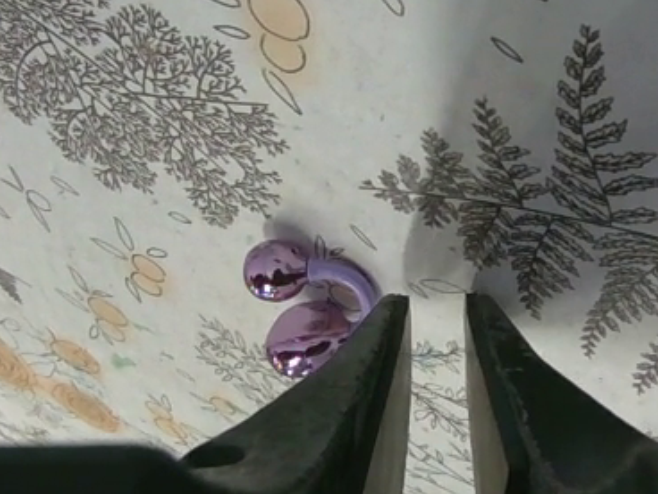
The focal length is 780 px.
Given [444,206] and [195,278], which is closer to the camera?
[444,206]

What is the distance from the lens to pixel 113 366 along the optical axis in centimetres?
25.6

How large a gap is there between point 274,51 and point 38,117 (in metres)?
0.072

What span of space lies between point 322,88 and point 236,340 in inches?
3.73

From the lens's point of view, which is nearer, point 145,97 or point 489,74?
point 489,74

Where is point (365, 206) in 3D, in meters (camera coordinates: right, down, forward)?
(0.007, -0.008, 0.144)

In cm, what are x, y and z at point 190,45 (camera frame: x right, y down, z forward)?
(-2.3, -3.5, 13.6)

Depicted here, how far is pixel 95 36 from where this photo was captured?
0.481 feet

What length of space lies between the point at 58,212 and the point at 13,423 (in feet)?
0.612

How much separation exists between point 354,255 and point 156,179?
0.047 m

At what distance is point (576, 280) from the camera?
0.428 ft

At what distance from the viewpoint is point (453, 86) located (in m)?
0.114

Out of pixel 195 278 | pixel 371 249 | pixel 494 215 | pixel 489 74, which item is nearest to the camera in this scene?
pixel 489 74

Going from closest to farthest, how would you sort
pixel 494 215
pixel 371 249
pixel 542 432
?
pixel 542 432 → pixel 494 215 → pixel 371 249

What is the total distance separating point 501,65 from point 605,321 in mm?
54

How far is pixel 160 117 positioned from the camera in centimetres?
15.5

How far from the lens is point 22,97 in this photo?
6.77 inches

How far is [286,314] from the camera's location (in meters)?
0.176

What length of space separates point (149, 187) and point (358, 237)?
5.1 cm

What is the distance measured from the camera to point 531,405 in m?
0.087

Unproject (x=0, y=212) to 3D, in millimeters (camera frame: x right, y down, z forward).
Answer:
(-84, -9, 215)

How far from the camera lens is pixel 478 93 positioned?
4.45 inches

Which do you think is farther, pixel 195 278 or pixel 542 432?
pixel 195 278
